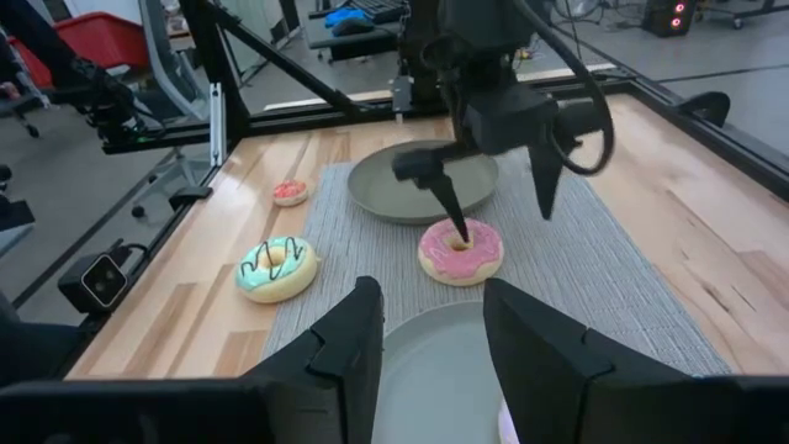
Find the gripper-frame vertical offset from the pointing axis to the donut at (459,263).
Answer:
down by 11.0cm
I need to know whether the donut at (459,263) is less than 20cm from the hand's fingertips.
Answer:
no
